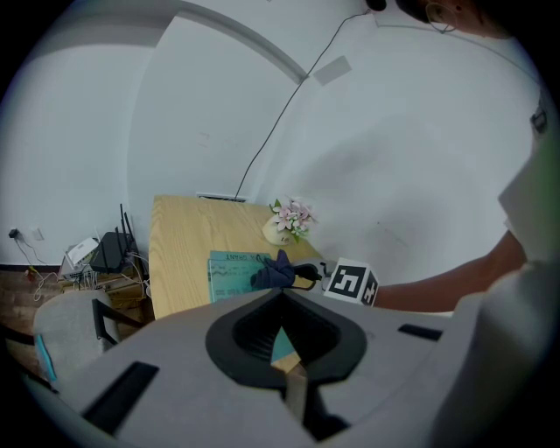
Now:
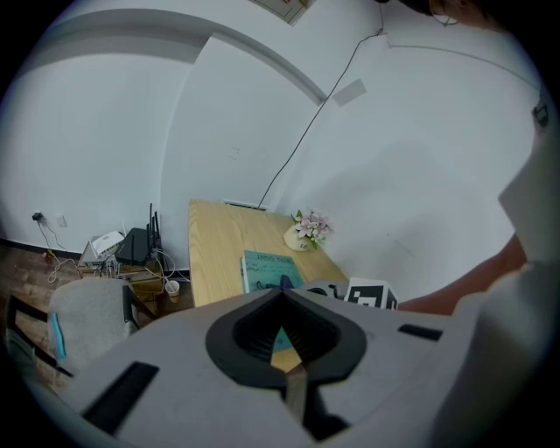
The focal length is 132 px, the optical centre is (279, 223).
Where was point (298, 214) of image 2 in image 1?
[277, 204]
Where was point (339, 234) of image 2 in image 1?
[324, 223]
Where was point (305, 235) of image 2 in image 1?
[285, 228]
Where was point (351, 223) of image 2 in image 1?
[336, 211]
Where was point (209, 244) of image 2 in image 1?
[172, 246]
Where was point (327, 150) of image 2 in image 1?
[308, 132]
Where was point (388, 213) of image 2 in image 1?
[377, 198]
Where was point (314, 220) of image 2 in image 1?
[294, 210]
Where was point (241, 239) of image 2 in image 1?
[211, 236]
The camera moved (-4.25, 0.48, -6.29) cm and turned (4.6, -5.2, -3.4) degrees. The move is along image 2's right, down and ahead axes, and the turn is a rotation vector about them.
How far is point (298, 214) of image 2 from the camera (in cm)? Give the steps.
In image 1: (277, 204)
Lens distortion: small
Corrected for the turn = (277, 204) rotated by (-4.6, 5.2, 3.4) degrees = (290, 215)
Parallax in x = 290 - 298 = -8 px, too small to triangulate
Depth by eye ≈ 51.8 cm
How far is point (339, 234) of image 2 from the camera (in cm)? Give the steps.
In image 1: (324, 223)
Lens distortion: small
Corrected for the turn = (324, 223) rotated by (-4.6, 5.2, 3.4) degrees = (338, 237)
Parallax in y = 237 - 234 = 3 px, too small to triangulate
Depth by eye ≈ 63.4 cm
